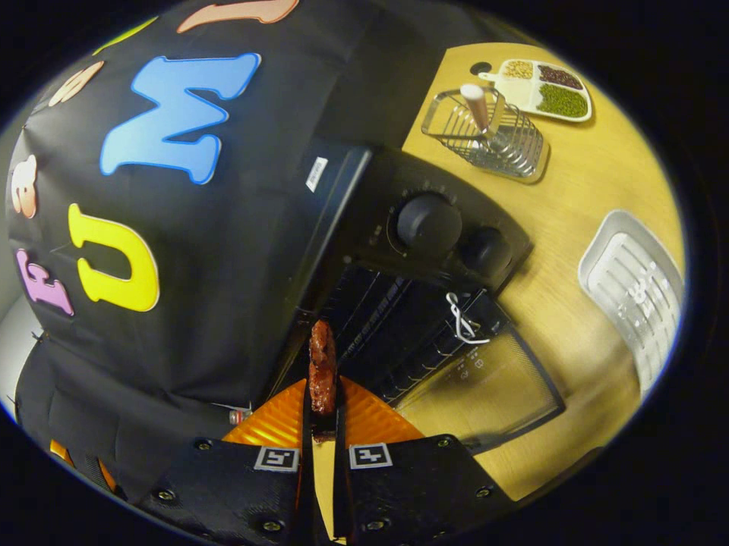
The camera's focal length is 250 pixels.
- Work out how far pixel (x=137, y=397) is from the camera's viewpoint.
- 0.490 meters
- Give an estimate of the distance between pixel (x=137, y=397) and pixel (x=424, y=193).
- 1.118 meters
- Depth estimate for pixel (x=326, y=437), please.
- 0.089 meters
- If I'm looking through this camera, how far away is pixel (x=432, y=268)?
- 0.151 meters
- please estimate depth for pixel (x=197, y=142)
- 0.301 meters
